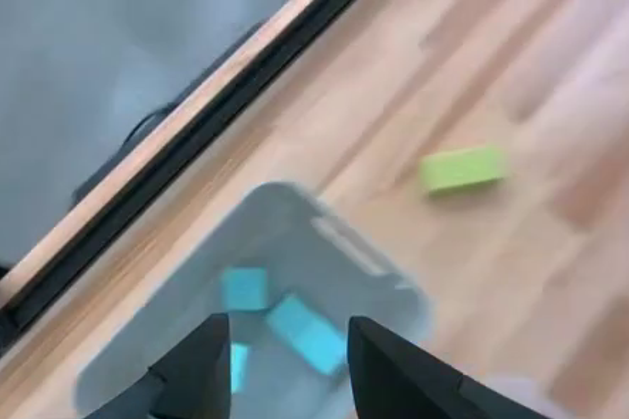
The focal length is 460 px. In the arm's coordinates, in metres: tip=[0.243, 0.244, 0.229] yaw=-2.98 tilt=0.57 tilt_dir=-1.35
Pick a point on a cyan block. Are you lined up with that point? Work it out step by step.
Cyan block: at (297, 324)
Where the gripper would land: (290, 356)
Gap right in the picture ≈ 0.005 m
Gap up in the picture ≈ 0.023 m
Picture right, in the arm's axes = (cos(yaw), sin(yaw)) = (cos(-2.98), sin(-2.98)) = (-0.987, -0.161)
Picture up, in the arm's axes = (-sin(yaw), cos(yaw)) = (0.161, -0.987)
Move = gap right × picture right + gap up × picture up = 0.005 × (-0.987, -0.161) + 0.023 × (0.161, -0.987) = (-0.001, -0.024) m
Target = tip + move = (0.243, 0.244) + (-0.001, -0.024) = (0.242, 0.220) m
Length of the move = √((-0.001)² + (-0.024)²) = 0.024 m
Lined up (within 0.02 m)? 0.024 ≥ 0.02, so no
